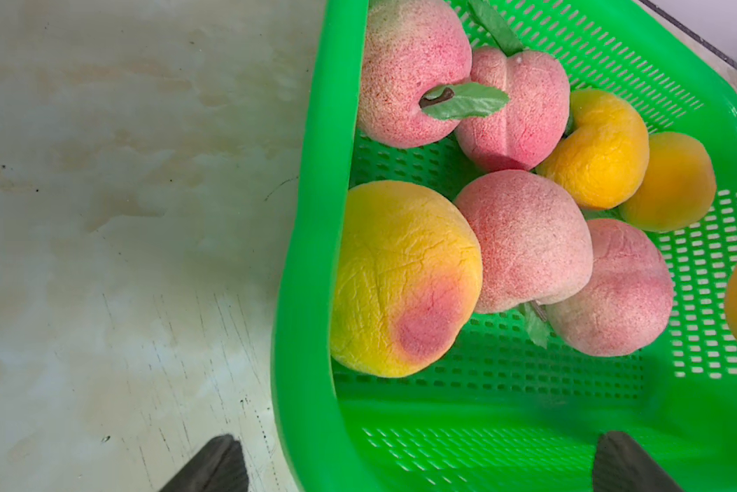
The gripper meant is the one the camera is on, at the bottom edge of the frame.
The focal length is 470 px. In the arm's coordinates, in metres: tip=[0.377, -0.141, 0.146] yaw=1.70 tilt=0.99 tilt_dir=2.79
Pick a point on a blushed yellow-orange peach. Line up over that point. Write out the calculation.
Blushed yellow-orange peach: pixel (411, 261)
Spot straight below the gripper: (337, 448)
Offset right in the image: about 0.034 m
Offset up in the image: about 0.054 m
Image right, in the arm's axes = (cos(yaw), sin(yaw)) = (cos(1.70), sin(1.70)) = (-0.129, 0.992)
Image up, in the arm's axes = (-sin(yaw), cos(yaw)) = (-0.992, -0.129)
Move = offset right * image right + offset up * image up = 0.034 * (-0.129, 0.992) + 0.054 * (-0.992, -0.129) = (-0.058, 0.027) m
Target = tip + move = (0.377, -0.141) + (-0.058, 0.027) = (0.319, -0.114) m
Distance to move = sqrt((-0.058)^2 + 0.027^2) = 0.064 m
Already lined up (within 0.02 m)? 0.064 >= 0.02, so no
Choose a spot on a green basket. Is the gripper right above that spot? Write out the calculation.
Green basket: pixel (439, 462)
Spot straight below the gripper: (337, 448)
Offset right in the image: about 0.065 m
Offset up in the image: about -0.011 m
Image right, in the arm's axes = (cos(yaw), sin(yaw)) = (cos(1.70), sin(1.70)) = (-0.129, 0.992)
Image up, in the arm's axes = (-sin(yaw), cos(yaw)) = (-0.992, -0.129)
Move = offset right * image right + offset up * image up = 0.065 * (-0.129, 0.992) + (-0.011) * (-0.992, -0.129) = (0.003, 0.066) m
Target = tip + move = (0.377, -0.141) + (0.003, 0.066) = (0.380, -0.075) m
Distance to move = sqrt(0.003^2 + 0.066^2) = 0.066 m
Lined up (within 0.02 m)? 0.066 >= 0.02, so no
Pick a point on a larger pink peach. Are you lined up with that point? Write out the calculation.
Larger pink peach: pixel (416, 50)
Spot straight below the gripper: (337, 448)
Offset right in the image: about 0.039 m
Offset up in the image: about 0.144 m
Image right, in the arm's axes = (cos(yaw), sin(yaw)) = (cos(1.70), sin(1.70)) = (-0.129, 0.992)
Image up, in the arm's axes = (-sin(yaw), cos(yaw)) = (-0.992, -0.129)
Move = offset right * image right + offset up * image up = 0.039 * (-0.129, 0.992) + 0.144 * (-0.992, -0.129) = (-0.148, 0.020) m
Target = tip + move = (0.377, -0.141) + (-0.148, 0.020) = (0.229, -0.121) m
Distance to move = sqrt((-0.148)^2 + 0.020^2) = 0.149 m
Lined up (within 0.02 m)? 0.149 >= 0.02, so no
